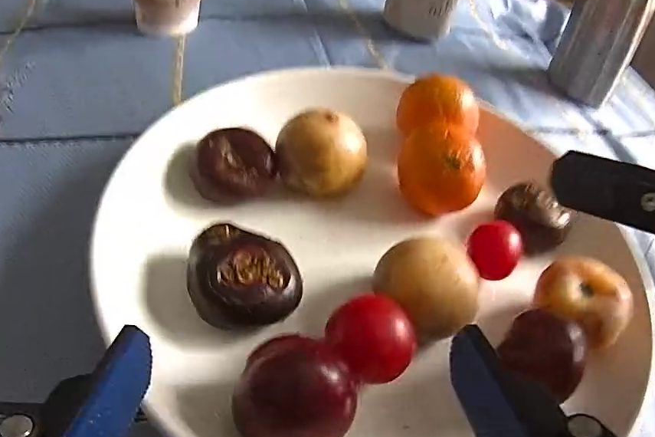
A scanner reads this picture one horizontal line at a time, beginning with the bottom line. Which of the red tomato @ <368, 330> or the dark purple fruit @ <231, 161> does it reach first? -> The red tomato.
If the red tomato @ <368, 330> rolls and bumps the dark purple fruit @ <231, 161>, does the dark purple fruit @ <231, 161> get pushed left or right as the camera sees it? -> Left.
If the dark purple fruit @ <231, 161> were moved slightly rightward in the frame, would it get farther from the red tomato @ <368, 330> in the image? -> No.
